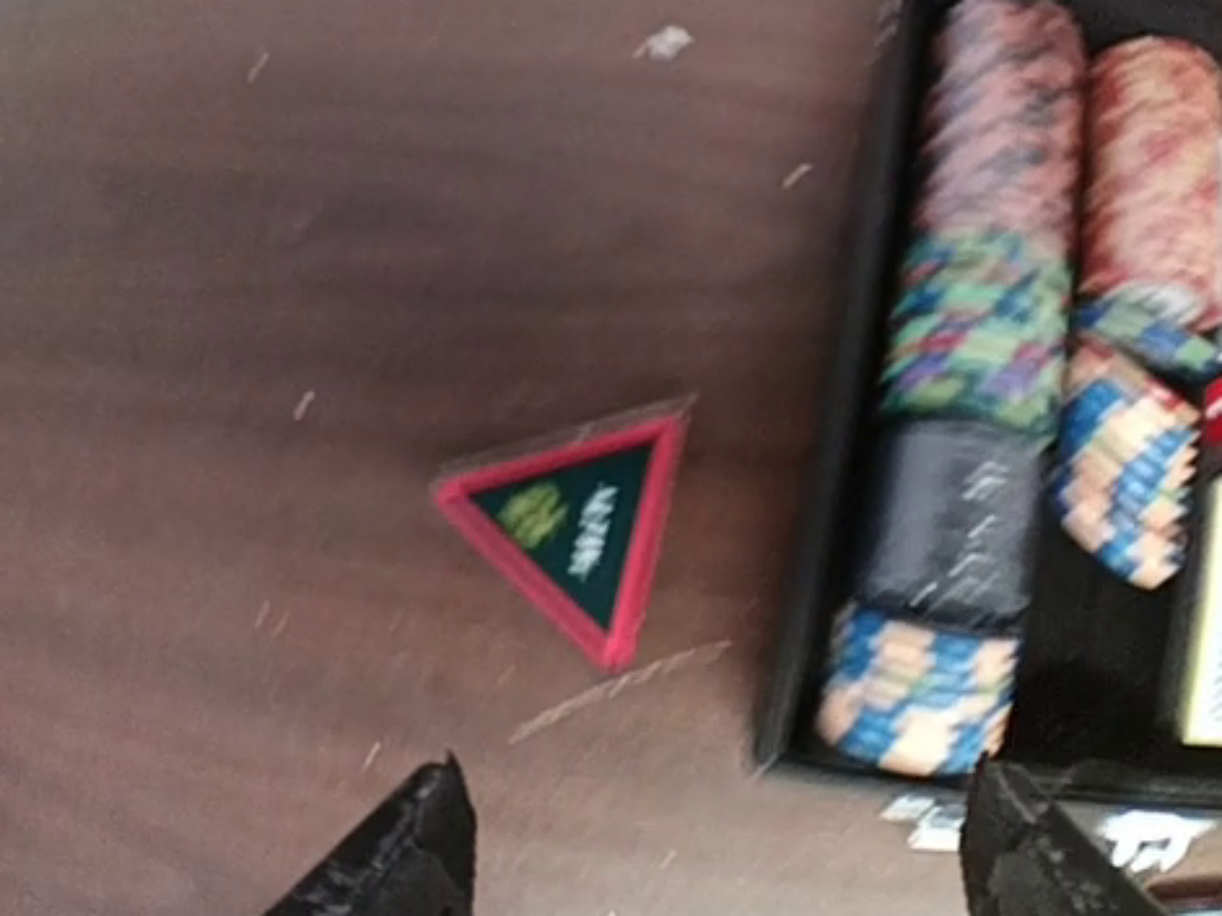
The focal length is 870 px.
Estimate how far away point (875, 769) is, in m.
0.163
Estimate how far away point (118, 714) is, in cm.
18.9
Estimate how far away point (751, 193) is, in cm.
23.1
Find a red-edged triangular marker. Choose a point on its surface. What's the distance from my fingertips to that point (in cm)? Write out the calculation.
Where the fingertips would meet: pixel (718, 815), depth: about 9.3 cm
Red-edged triangular marker: pixel (564, 512), depth: about 20.7 cm
Ahead = object depth - fingertip depth = 20.7 - 9.3 = 11.4 cm
Right of the fingertips: about -3.6 cm
Down from the fingertips: about -1.7 cm
Distance = sqrt(ahead^2 + right^2 + down^2) = sqrt(11.4^2 + (-3.6)^2 + (-1.7)^2) = 12.1 cm
